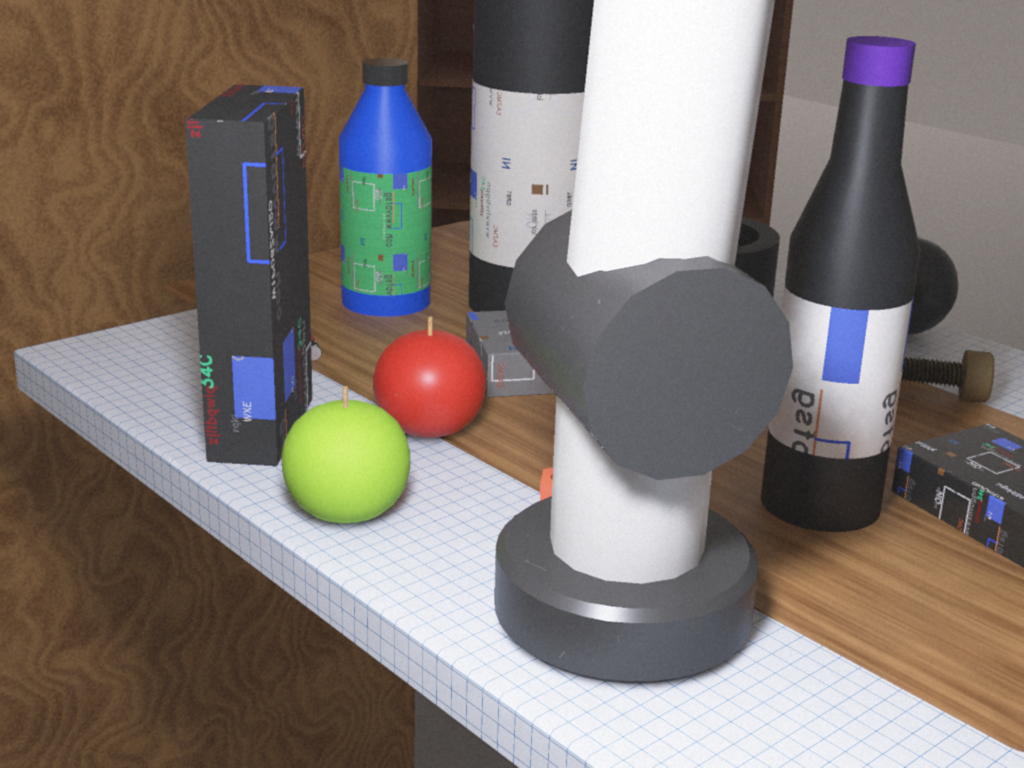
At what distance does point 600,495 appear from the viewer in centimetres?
54.8

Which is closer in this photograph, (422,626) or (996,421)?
(422,626)

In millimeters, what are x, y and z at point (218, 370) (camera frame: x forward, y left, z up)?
(707, 150, 7)

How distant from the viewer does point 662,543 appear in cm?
55.5

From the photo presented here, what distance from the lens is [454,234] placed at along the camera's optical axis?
111.6 centimetres

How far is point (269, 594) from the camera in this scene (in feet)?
4.722

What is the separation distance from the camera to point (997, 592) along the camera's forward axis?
0.629m

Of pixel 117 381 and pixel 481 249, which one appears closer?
pixel 117 381

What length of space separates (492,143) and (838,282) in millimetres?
326

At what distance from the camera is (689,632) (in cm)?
54.6

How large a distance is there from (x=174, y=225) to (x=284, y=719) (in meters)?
0.581

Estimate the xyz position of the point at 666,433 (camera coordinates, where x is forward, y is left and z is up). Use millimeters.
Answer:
(518, -58, -19)

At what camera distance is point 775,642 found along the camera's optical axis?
588 mm

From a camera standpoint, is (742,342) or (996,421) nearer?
(742,342)

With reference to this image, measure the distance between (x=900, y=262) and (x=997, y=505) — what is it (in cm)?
12.8

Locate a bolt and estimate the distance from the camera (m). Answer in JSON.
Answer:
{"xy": [954, 374], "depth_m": 0.826}

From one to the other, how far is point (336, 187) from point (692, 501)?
84.8cm

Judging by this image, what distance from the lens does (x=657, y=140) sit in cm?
49.1
